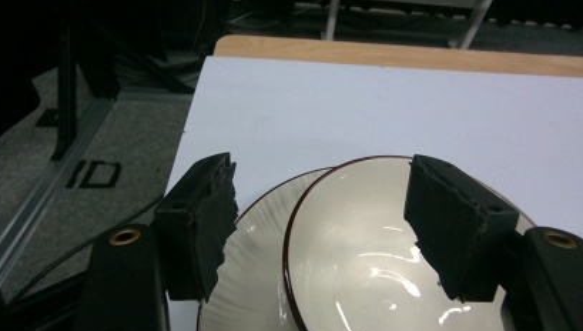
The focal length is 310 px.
Give the 3D distance separating the point at (284, 159) and the point at (160, 100). Reply in plain English.
The distance of the point at (284, 159) from the point at (160, 100) is about 46.1 in.
Which one is closer up, the point at (324, 211) or the point at (160, 100)? Reply in plain English.
Out of the point at (324, 211) and the point at (160, 100), closest to the camera is the point at (324, 211).
What's the distance from my viewpoint to the point at (358, 14)? Reply in plain English.
The camera is separated from the point at (358, 14) by 75.2 in.
Is it more than 120 in from the camera to the point at (455, 40)?
No
Say the depth of the point at (284, 159). Reply in plain English.
The point at (284, 159) appears at a camera distance of 9.7 in.
How far does the camera sit from the point at (204, 100)? Reply in plain English.
The distance from the camera to the point at (204, 100) comes out to 11.4 in.
Compute the depth of the point at (473, 103) in camera coordinates. Reply in plain English.
The point at (473, 103) appears at a camera distance of 12.7 in.
